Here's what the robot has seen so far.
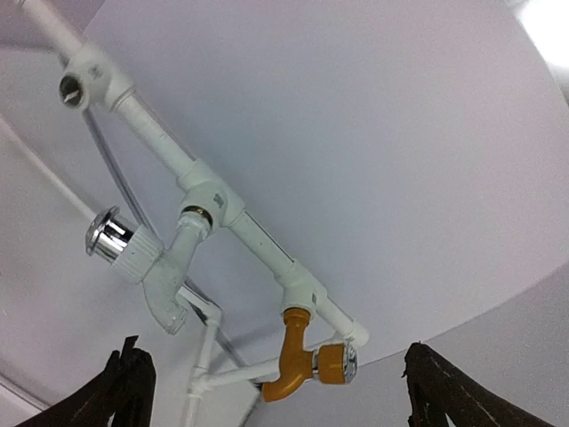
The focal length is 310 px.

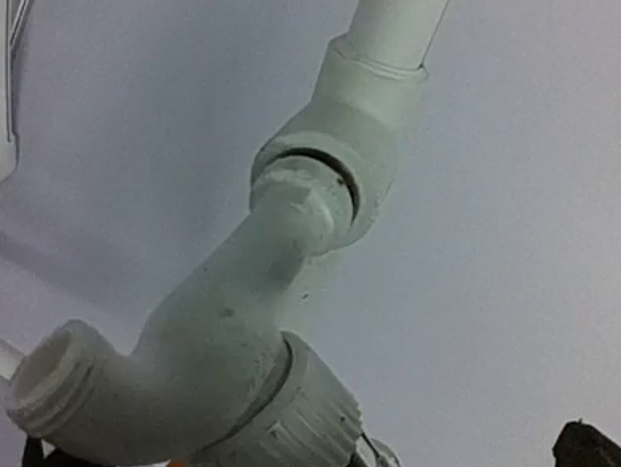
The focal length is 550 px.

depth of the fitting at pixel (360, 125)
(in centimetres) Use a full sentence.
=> By my estimate, the fitting at pixel (360, 125) is 16.3cm from the camera.
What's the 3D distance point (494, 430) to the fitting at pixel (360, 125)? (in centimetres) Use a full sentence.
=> Taking depth into account, point (494, 430) and the fitting at pixel (360, 125) are 47.2cm apart.
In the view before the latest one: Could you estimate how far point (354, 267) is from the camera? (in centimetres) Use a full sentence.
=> Measured from the camera, point (354, 267) is 58.2cm away.
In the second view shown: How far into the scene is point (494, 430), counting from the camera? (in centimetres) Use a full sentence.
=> From the lens, point (494, 430) is about 53.0cm away.
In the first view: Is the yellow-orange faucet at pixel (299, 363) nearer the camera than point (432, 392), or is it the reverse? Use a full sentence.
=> Of the two, the yellow-orange faucet at pixel (299, 363) and point (432, 392), the one nearest the camera is point (432, 392).
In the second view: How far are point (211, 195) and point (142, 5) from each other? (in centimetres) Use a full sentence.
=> Measured in 3D, the distance from point (211, 195) to point (142, 5) is 20.6cm.
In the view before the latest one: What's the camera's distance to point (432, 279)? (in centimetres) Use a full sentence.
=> The range from the camera to point (432, 279) is 53.3cm.
